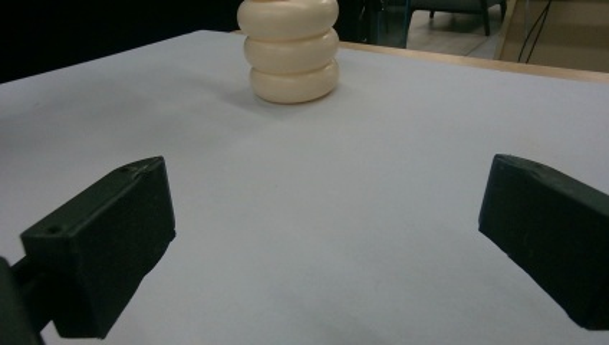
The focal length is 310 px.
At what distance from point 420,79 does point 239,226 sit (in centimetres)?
28.1

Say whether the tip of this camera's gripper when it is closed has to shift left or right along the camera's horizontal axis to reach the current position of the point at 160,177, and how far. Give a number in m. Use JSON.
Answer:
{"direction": "left", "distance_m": 0.049}

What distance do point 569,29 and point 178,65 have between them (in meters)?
1.411

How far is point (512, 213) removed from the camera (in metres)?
0.080

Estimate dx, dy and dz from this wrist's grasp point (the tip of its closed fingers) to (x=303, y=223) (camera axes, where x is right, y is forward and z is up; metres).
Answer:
(-0.009, 0.081, -0.023)

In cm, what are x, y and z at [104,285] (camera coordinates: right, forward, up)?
(-4.1, 6.4, -2.3)

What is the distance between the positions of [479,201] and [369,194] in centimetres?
6.7

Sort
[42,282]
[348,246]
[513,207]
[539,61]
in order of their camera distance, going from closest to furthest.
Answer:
[42,282]
[513,207]
[348,246]
[539,61]

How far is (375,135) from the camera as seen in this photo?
10.63 inches

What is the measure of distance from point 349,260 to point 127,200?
0.123 m

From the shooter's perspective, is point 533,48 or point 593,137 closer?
point 593,137

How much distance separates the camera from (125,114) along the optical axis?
35.7 cm

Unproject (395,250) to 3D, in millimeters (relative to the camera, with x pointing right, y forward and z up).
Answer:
(51, 170, -42)

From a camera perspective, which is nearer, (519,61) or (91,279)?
(91,279)

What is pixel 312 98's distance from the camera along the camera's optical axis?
13.13 inches

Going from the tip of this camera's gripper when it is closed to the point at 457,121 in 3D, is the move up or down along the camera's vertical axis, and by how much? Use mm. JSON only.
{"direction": "up", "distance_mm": 55}

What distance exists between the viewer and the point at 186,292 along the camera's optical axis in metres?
0.161

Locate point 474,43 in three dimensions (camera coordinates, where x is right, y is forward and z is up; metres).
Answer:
(1.508, 2.722, 1.141)

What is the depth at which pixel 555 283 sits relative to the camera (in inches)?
2.72

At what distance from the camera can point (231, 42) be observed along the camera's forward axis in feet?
1.962

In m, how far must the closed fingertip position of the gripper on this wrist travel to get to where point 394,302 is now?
0.071

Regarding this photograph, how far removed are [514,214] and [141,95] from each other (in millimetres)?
431

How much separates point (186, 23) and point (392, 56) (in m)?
0.588

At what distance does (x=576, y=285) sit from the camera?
64 mm

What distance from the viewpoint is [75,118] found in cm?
35.9

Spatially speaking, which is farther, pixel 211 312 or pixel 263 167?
pixel 263 167

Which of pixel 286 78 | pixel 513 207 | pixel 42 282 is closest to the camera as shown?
pixel 42 282
